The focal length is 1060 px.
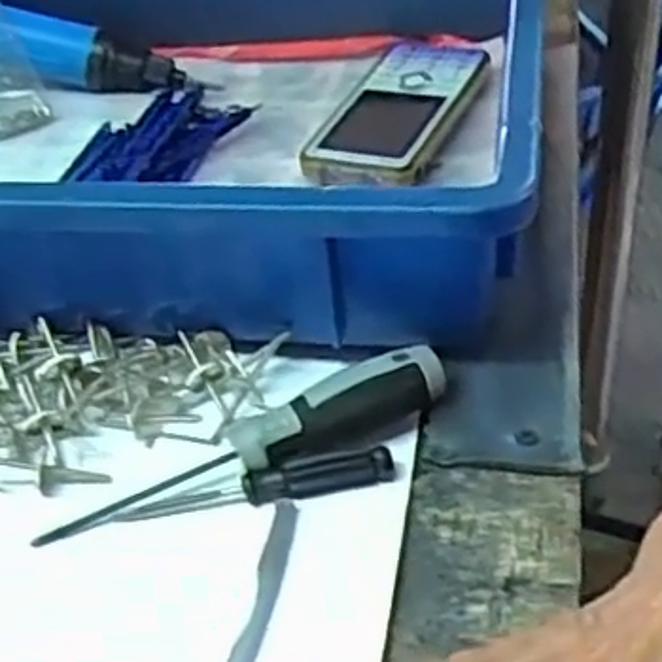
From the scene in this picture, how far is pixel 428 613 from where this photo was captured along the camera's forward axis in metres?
0.316

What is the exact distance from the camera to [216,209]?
365 mm

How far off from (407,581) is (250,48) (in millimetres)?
391

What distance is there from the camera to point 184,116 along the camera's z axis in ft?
1.865

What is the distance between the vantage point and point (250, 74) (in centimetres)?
61.8

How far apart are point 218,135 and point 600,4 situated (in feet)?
1.375

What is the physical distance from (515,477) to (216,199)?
138mm

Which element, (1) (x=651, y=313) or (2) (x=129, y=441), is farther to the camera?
(1) (x=651, y=313)

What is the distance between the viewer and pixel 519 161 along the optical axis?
369 millimetres

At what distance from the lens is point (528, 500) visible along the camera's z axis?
13.72 inches

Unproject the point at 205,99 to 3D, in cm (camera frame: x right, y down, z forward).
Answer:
(-7.0, -12.9, 58.8)

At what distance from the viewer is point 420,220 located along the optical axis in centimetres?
34.5

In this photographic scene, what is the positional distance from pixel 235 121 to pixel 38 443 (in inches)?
9.29

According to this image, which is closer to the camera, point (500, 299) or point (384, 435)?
point (384, 435)

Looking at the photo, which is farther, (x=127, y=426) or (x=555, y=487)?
(x=127, y=426)

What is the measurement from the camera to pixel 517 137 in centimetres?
37.9

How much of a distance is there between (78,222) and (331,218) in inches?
3.69

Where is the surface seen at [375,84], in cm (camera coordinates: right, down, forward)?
(2.3, -12.8, 55.1)

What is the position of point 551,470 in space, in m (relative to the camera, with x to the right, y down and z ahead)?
(0.073, 0.046, 0.356)

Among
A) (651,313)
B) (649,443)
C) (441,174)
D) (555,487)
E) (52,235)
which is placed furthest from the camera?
(651,313)

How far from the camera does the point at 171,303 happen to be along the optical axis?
424 millimetres

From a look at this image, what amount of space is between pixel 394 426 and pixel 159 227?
0.354 ft

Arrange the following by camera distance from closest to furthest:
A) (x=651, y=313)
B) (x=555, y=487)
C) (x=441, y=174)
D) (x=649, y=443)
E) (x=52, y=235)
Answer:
(x=555, y=487), (x=52, y=235), (x=441, y=174), (x=649, y=443), (x=651, y=313)
